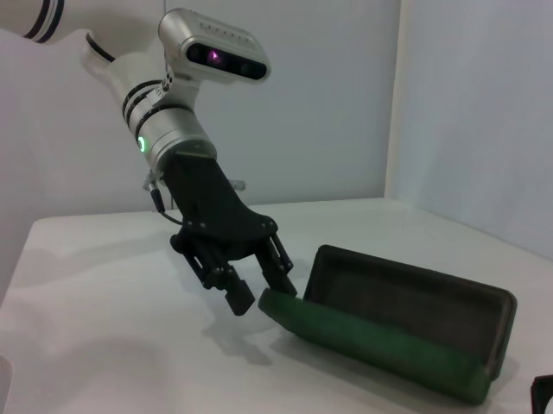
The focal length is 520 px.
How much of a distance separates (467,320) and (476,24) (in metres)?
0.525

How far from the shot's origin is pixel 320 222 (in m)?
0.799

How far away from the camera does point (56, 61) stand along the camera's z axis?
0.730 m

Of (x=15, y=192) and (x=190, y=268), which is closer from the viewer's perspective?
(x=190, y=268)

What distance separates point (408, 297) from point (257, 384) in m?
0.132

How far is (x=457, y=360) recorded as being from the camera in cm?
33.4

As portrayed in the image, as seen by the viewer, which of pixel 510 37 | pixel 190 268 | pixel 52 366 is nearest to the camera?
pixel 52 366

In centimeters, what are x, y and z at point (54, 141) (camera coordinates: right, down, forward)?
(-32.8, -9.6, 76.1)

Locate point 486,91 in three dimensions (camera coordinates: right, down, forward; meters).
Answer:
(0.287, -0.165, 0.744)

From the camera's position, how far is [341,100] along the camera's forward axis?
0.907 metres

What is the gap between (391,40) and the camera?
2.977 ft

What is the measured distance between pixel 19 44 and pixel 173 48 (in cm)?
43.3

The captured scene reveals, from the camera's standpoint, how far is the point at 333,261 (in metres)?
0.451

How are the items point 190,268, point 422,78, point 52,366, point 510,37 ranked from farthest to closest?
point 422,78, point 510,37, point 190,268, point 52,366

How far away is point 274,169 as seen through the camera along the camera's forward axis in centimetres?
90.0

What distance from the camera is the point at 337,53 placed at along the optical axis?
87.7 cm

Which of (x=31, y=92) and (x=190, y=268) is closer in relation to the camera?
(x=190, y=268)

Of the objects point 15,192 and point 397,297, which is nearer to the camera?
point 397,297

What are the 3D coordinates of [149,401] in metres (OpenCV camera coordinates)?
(-0.089, 0.129, 0.353)

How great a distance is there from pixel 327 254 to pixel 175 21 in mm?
224

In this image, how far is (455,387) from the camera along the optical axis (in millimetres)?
338

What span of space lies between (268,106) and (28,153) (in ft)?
1.205

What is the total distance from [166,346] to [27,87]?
0.485 meters
